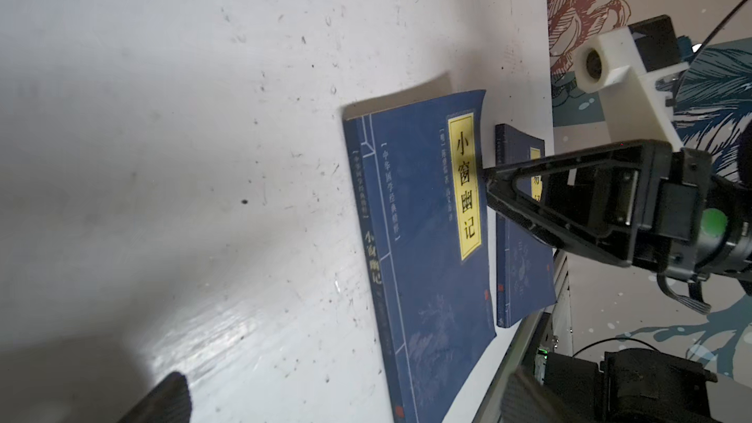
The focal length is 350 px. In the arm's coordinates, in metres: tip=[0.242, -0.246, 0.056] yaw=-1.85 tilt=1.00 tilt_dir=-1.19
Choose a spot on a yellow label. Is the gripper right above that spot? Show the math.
Yellow label: at (460, 124)
Spot straight below the gripper: (239, 349)
Offset right in the image: about 0.157 m
Offset up in the image: about 0.100 m
Image right, in the arm's axes = (cos(yaw), sin(yaw)) = (cos(-1.85), sin(-1.85)) = (-0.276, -0.961)
Image up, in the arm's axes = (-sin(yaw), cos(yaw)) = (0.961, -0.276)
Move = offset right * image right + offset up * image up = 0.157 * (-0.276, -0.961) + 0.100 * (0.961, -0.276) = (0.053, -0.178) m
Target = tip + move = (0.242, -0.246) + (0.053, -0.178) = (0.295, -0.424) m
Distance to move = sqrt(0.053^2 + (-0.178)^2) = 0.186 m
Lined up (within 0.02 m)? 0.186 >= 0.02, so no
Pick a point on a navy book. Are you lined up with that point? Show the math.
Navy book: at (415, 155)
Spot straight below the gripper: (239, 349)
Offset right in the image: about 0.103 m
Offset up in the image: about 0.074 m
Image right, in the arm's axes = (cos(yaw), sin(yaw)) = (cos(-1.85), sin(-1.85)) = (-0.276, -0.961)
Image up, in the arm's axes = (-sin(yaw), cos(yaw)) = (0.961, -0.276)
Move = offset right * image right + offset up * image up = 0.103 * (-0.276, -0.961) + 0.074 * (0.961, -0.276) = (0.043, -0.119) m
Target = tip + move = (0.242, -0.246) + (0.043, -0.119) = (0.285, -0.365) m
Distance to move = sqrt(0.043^2 + (-0.119)^2) = 0.127 m
Lined up (within 0.02 m)? 0.127 >= 0.02, so no
